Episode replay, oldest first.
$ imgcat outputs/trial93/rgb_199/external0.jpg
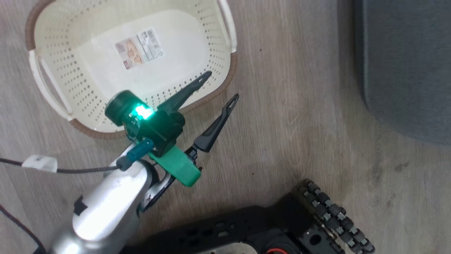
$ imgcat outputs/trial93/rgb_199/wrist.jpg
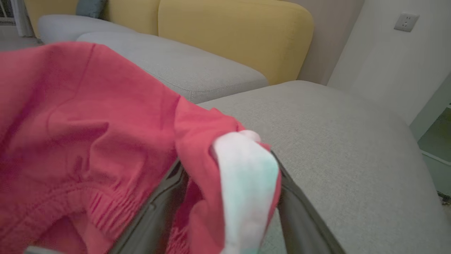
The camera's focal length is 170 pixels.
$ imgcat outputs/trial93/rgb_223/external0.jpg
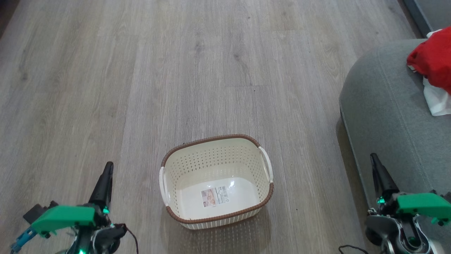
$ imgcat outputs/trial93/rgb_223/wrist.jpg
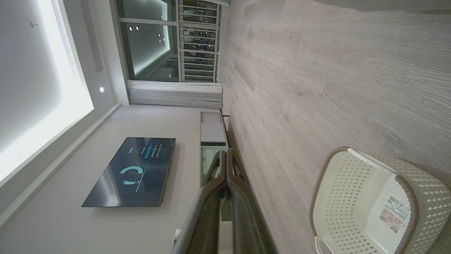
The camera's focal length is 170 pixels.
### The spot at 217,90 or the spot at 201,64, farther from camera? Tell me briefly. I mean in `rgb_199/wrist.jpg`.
The spot at 201,64, by depth.

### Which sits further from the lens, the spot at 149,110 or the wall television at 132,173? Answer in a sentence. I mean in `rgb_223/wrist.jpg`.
The spot at 149,110 is deeper.

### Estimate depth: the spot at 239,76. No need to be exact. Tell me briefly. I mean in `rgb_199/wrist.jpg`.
66 cm, roughly.

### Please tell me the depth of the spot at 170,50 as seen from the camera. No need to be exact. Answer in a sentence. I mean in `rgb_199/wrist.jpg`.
That's 78 cm.

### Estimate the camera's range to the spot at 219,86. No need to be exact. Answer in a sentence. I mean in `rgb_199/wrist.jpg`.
The camera is 58 cm from the spot at 219,86.

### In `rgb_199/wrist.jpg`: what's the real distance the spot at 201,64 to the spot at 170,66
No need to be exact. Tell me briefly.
About 12 cm apart.

